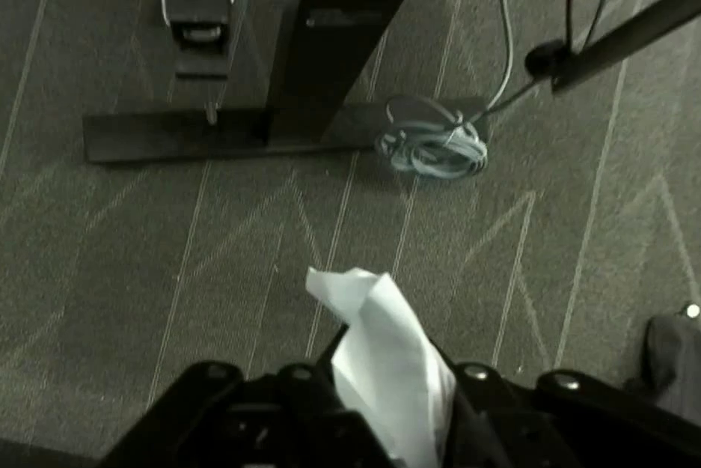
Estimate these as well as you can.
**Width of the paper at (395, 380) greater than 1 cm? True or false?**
True.

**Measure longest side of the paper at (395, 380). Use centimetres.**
Around 5.6 cm long.

